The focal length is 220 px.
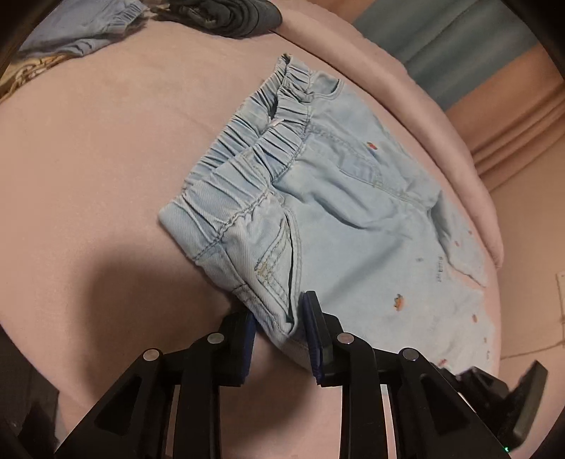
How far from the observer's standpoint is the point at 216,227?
0.327 ft

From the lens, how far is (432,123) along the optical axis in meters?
0.36

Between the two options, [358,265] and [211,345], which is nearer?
[211,345]

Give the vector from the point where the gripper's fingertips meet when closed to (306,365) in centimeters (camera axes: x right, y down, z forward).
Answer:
(1.3, 3.3, -2.6)

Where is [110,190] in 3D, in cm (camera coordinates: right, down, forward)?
(-8.9, -2.6, 8.5)

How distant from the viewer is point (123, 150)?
93 millimetres

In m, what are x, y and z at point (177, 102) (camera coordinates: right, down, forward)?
(-0.077, -0.102, 0.123)

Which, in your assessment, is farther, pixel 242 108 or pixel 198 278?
pixel 242 108

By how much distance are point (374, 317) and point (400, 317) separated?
35mm

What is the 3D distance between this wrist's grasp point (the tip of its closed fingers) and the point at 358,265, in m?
0.06

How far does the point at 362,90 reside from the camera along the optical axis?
0.34 meters

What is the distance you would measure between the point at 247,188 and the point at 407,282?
156mm

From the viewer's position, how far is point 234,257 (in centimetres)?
10.0

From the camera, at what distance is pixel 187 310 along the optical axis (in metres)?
0.09

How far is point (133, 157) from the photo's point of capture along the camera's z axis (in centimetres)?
9.6

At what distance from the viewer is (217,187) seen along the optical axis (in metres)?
0.11

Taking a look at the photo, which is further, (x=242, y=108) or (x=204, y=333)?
(x=242, y=108)

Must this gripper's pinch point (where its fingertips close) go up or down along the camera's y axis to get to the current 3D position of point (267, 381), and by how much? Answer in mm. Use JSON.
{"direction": "down", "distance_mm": 36}

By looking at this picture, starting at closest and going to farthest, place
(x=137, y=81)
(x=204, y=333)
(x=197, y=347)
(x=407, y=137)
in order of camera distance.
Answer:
(x=197, y=347), (x=204, y=333), (x=137, y=81), (x=407, y=137)

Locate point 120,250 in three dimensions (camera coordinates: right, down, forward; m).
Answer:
(-0.075, 0.004, 0.081)

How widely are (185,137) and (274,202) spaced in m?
0.07

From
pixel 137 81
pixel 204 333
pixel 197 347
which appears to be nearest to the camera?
pixel 197 347

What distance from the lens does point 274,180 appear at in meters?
0.14

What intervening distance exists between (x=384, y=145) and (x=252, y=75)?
165 mm

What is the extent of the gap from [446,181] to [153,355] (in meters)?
0.61

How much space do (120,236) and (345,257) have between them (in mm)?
136

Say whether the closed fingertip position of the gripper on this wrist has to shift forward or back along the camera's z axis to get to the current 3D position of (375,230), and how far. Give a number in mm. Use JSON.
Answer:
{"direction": "forward", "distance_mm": 38}
